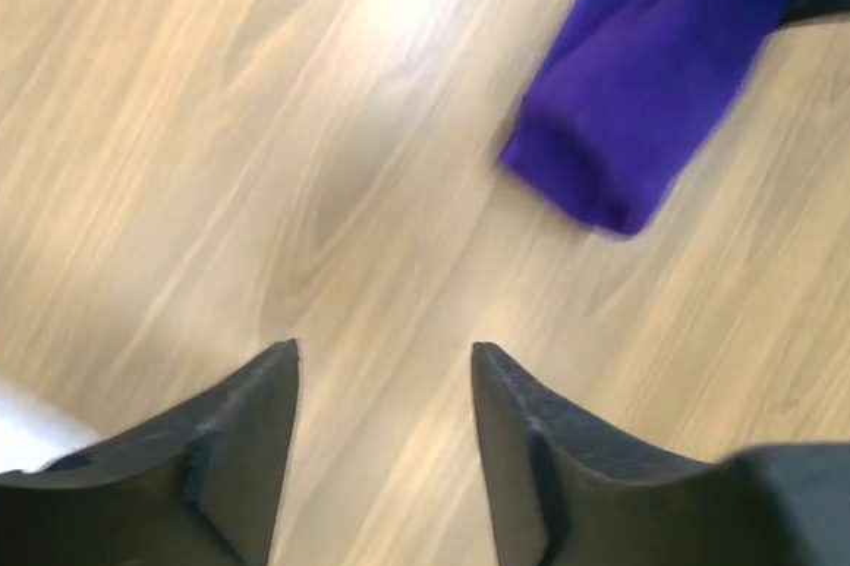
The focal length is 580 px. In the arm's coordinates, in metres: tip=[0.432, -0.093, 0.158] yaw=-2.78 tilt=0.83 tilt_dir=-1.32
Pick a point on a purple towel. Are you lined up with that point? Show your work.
Purple towel: pixel (652, 54)
Going straight down, the gripper lands at: (362, 303)
Gap right in the image ≈ 0.128 m
Gap up in the image ≈ 0.113 m
Image right, in the arm's axes = (cos(yaw), sin(yaw)) = (cos(-2.78), sin(-2.78)) = (-0.935, -0.354)
Image up, in the arm's axes = (-sin(yaw), cos(yaw)) = (0.354, -0.935)
Move = gap right · image right + gap up · image up = 0.128 · (-0.935, -0.354) + 0.113 · (0.354, -0.935) = (-0.080, -0.151) m
Goal = tip + move = (0.432, -0.093) + (-0.080, -0.151) = (0.352, -0.244) m
Distance to move = √((-0.080)² + (-0.151)²) = 0.171 m
Lined up (within 0.02 m)? 0.171 ≥ 0.02, so no
